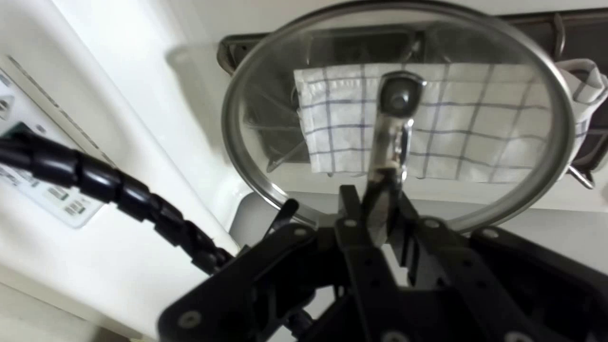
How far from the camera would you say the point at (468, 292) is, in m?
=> ~0.085 meters
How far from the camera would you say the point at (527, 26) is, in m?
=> ~0.312 meters
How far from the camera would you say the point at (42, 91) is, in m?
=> ~0.248 meters
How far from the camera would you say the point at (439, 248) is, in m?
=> ~0.105 meters
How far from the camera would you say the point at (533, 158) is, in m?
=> ~0.367 meters
